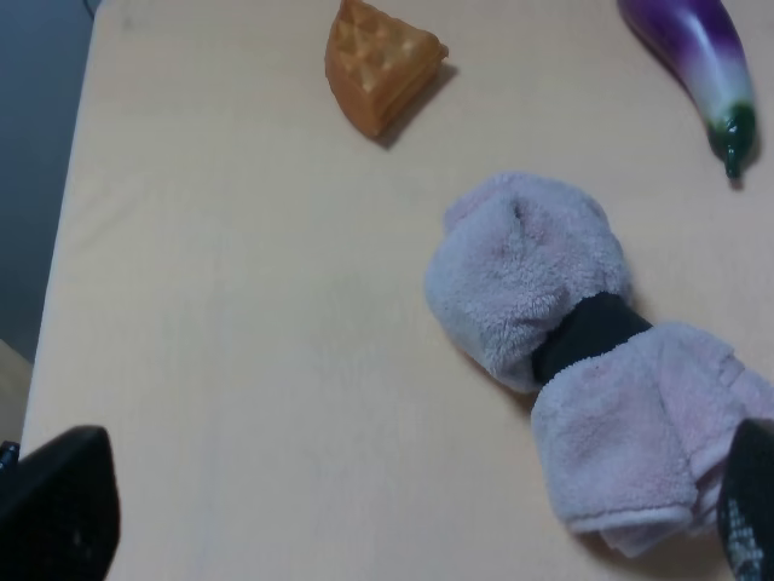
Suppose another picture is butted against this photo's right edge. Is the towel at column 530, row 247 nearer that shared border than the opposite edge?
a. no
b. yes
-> b. yes
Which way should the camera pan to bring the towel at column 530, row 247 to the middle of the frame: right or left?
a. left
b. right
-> b. right
